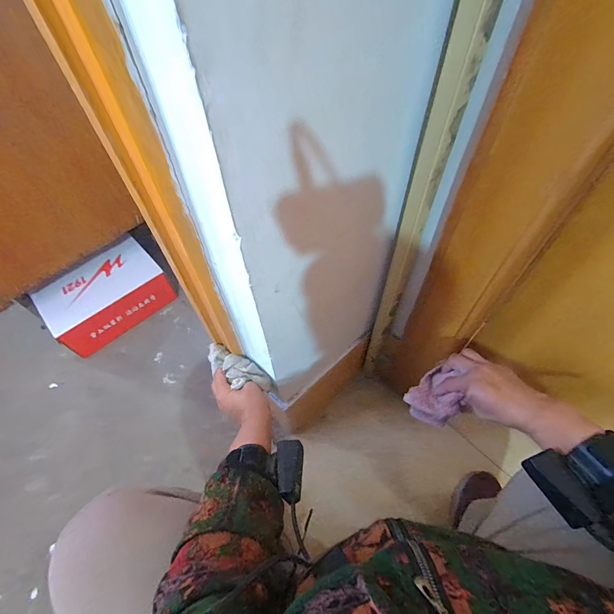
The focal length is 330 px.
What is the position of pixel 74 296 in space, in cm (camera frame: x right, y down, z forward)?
(-65.9, -3.0, 93.3)

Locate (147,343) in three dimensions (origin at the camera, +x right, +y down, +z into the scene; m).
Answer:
(-0.468, 0.107, 0.971)

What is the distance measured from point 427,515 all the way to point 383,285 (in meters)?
0.535

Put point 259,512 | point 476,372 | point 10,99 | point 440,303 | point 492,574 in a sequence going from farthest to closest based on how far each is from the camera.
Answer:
point 10,99
point 440,303
point 476,372
point 259,512
point 492,574

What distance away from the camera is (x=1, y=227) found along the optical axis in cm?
74.4

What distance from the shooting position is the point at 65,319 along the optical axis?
892 mm

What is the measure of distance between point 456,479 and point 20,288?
1183 millimetres

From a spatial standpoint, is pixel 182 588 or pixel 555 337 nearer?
pixel 182 588

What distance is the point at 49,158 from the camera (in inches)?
28.27

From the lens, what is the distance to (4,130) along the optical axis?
2.138ft

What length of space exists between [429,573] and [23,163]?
3.165 ft

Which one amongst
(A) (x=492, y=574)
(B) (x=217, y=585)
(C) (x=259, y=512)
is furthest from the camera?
(C) (x=259, y=512)

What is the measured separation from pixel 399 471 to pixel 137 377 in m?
0.736

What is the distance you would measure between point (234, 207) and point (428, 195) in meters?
0.269

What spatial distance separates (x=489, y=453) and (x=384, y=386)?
279 millimetres

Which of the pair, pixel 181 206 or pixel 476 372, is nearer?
pixel 181 206

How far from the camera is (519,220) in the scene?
37.4cm

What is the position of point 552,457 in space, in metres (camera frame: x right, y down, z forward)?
(0.265, 0.162, 0.356)

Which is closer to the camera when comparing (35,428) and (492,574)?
(492,574)

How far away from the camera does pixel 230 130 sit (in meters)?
0.215

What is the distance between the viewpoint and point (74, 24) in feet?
0.668

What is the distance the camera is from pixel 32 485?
0.792m

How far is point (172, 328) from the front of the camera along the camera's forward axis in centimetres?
99.9
